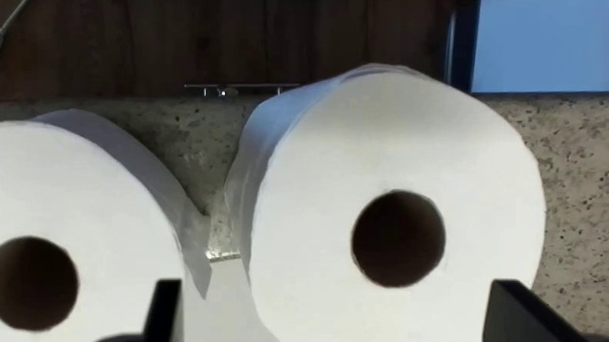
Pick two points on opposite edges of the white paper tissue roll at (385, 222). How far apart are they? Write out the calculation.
True size ~ 12.9 cm
Edge pixels: (244, 260), (540, 181)
Size in the image = sqrt((540 - 244)**2 + (260 - 181)**2) = 306 px
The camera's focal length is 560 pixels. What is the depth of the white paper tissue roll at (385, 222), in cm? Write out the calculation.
Distance = focal length * true size / size in the image = 560 * 12.9 / 306 = 23.6 cm
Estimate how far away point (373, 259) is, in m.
0.26
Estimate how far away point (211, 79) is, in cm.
117.7
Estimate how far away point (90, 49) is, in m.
1.16
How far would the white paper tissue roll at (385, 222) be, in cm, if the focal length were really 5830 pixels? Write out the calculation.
Distance = focal length * true size / size in the image = 5830 * 12.9 / 306 = 245.8 cm
